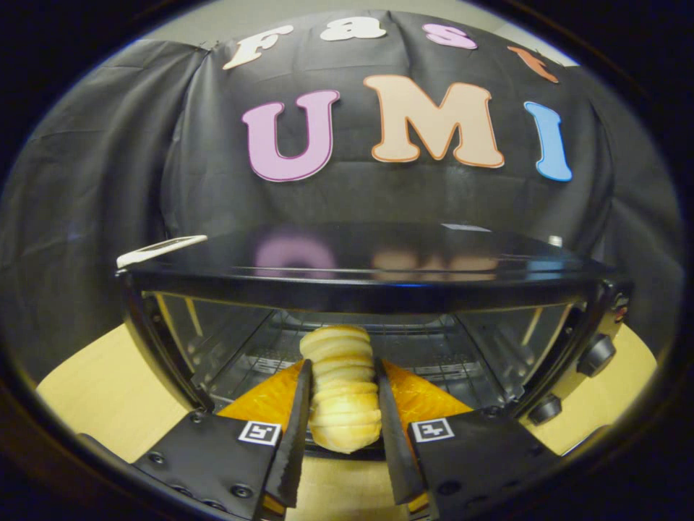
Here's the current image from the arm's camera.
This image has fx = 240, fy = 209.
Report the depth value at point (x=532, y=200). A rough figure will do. about 49 centimeters
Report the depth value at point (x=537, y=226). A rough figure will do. about 51 centimeters
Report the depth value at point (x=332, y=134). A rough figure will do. about 53 centimeters
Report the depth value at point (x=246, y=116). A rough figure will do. about 54 centimeters
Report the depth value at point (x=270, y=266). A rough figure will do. about 10 centimeters
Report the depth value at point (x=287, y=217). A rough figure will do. about 61 centimeters
